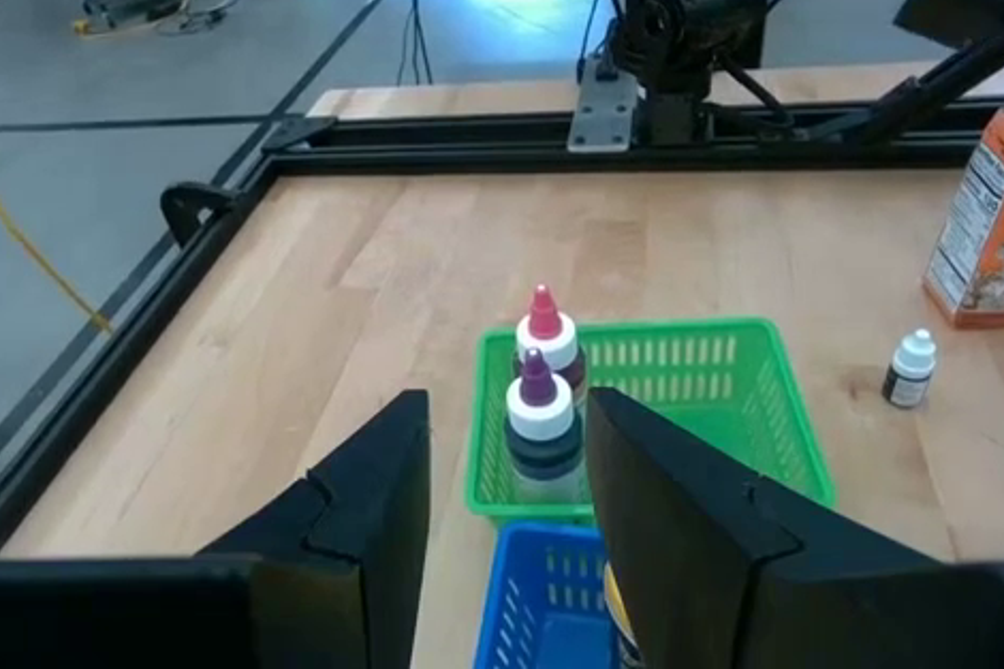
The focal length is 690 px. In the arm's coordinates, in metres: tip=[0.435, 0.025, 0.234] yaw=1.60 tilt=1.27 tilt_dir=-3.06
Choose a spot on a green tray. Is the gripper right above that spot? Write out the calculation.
Green tray: at (755, 424)
Spot straight below the gripper: below the image
Error right in the image ≈ 0.119 m
Error up in the image ≈ 0.163 m
Image right, in the arm's axes = (cos(yaw), sin(yaw)) = (cos(1.60), sin(1.60)) = (-0.029, 1.000)
Image up, in the arm's axes = (-sin(yaw), cos(yaw)) = (-1.000, -0.029)
Move = error right · image right + error up · image up = 0.119 · (-0.029, 1.000) + 0.163 · (-1.000, -0.029) = (-0.166, 0.114) m
Target = tip + move = (0.435, 0.025) + (-0.166, 0.114) = (0.269, 0.139) m
Distance to move = √((-0.166)² + 0.114²) = 0.201 m
Lined up (within 0.02 m)? 0.201 ≥ 0.02, so no
